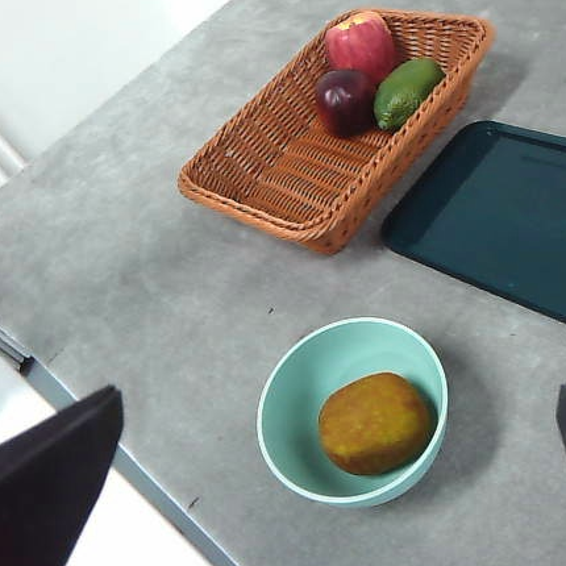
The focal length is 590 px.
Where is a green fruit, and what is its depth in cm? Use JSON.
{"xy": [408, 92], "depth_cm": 53.2}
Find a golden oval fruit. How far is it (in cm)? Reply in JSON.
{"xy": [375, 424], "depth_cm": 35.7}
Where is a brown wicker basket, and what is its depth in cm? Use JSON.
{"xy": [291, 177], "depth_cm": 58.7}
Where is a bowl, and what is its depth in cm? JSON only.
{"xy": [291, 452], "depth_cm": 38.1}
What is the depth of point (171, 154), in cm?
69.7
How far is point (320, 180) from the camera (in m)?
0.568
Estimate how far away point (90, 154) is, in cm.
75.4
